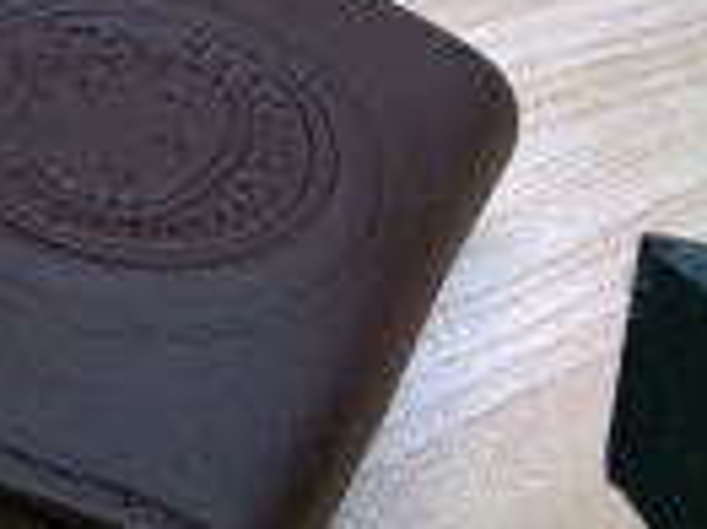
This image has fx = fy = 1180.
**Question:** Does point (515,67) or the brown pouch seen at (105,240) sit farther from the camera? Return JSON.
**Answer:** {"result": "point (515,67)"}

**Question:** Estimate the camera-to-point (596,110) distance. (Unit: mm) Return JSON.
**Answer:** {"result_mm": 217}

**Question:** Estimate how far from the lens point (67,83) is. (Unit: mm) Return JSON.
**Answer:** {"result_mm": 138}

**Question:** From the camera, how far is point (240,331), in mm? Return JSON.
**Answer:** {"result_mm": 121}

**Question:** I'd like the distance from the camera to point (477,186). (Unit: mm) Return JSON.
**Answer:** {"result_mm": 158}

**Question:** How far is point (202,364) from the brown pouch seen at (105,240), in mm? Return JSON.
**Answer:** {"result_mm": 18}

